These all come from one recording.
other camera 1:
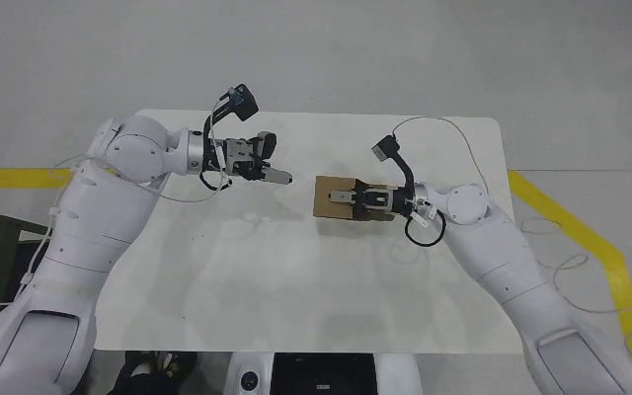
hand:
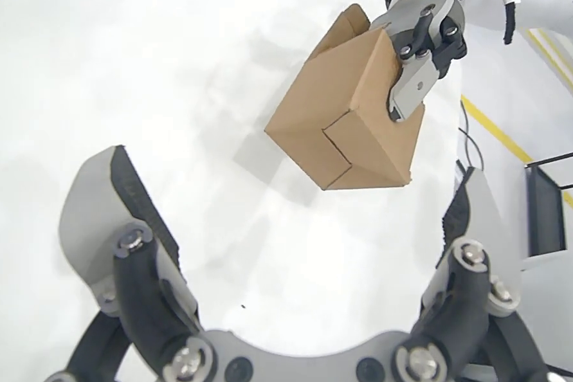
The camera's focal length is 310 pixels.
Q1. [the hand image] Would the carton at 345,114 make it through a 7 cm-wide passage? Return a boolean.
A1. False

